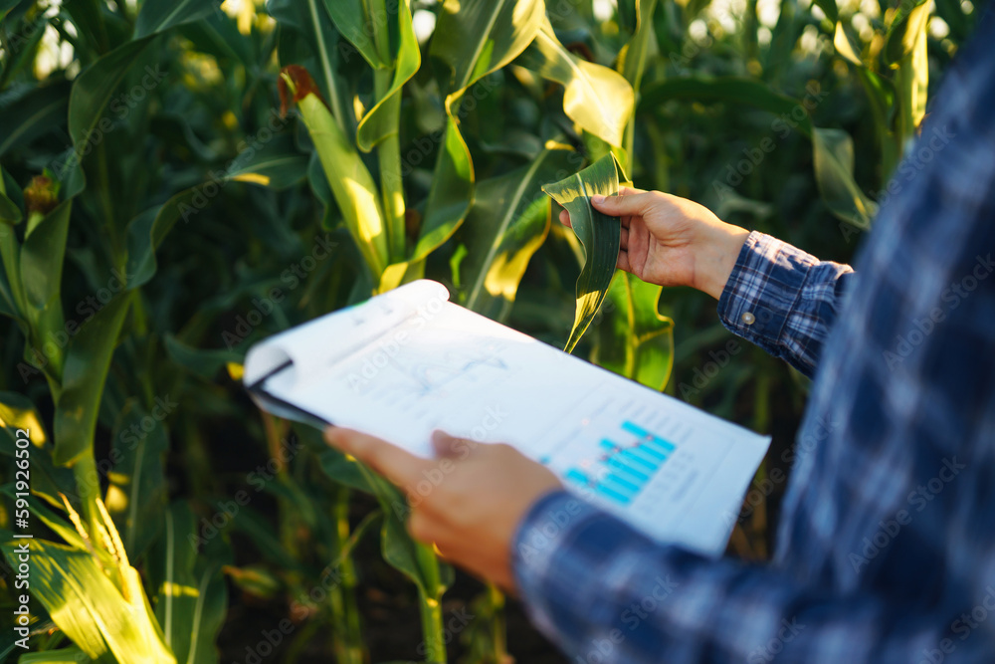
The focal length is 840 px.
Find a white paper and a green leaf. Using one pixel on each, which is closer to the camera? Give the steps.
White paper: pixel (519, 407), depth ≈ 45.4 cm
Green leaf: pixel (592, 235), depth ≈ 55.4 cm
Comparison: 45.4 < 55.4
Closer: white paper
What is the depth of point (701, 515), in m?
0.406
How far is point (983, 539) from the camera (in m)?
0.307
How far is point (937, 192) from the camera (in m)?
0.324
